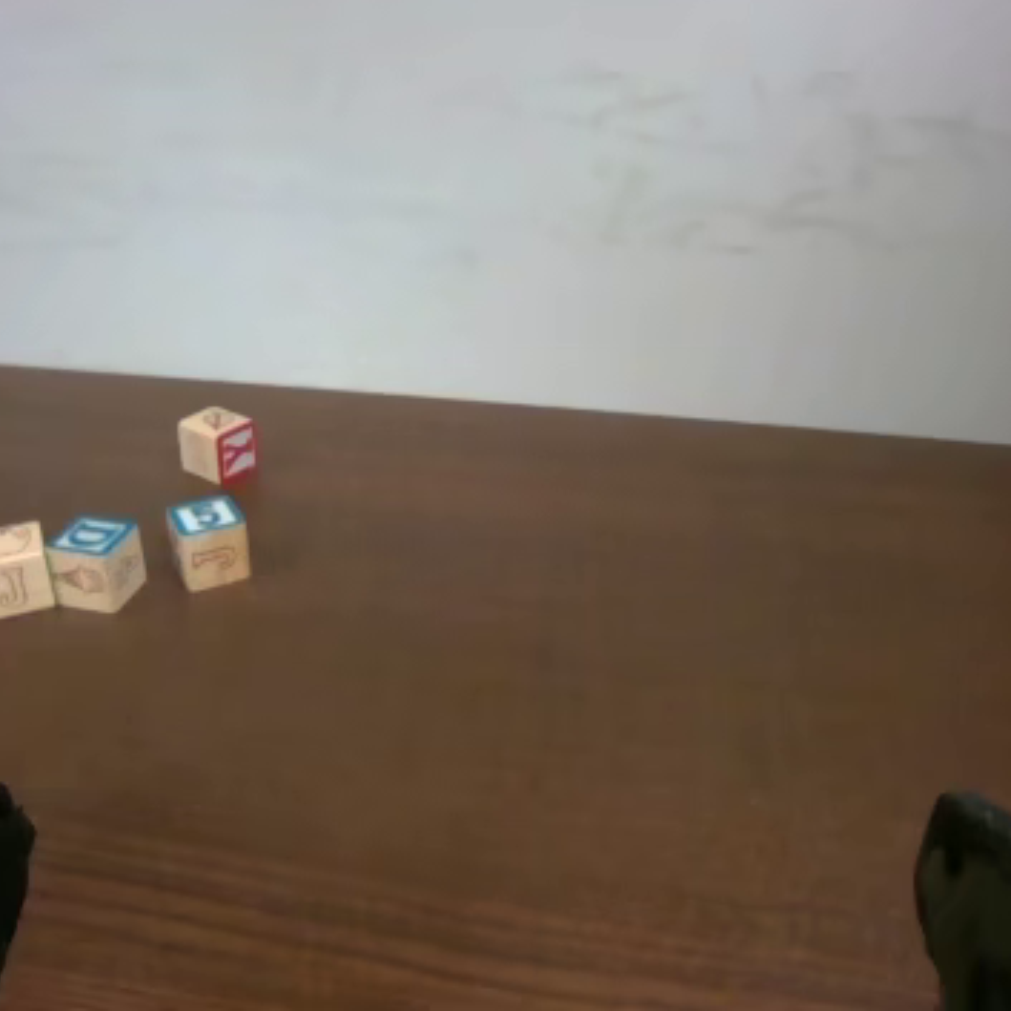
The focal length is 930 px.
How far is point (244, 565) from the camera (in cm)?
44.0
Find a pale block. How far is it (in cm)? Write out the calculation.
Location: (12, 591)
Opposite edges: (1, 529), (18, 613)
Span in pixels = √((18 - 1)² + (613 - 529)²) = 86 px
True span ≈ 3.8 cm
Depth = focal length × true span / span in pixels = 930 × 3.8 / 86 = 41.1 cm
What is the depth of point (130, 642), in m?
0.40
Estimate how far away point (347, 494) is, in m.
0.52
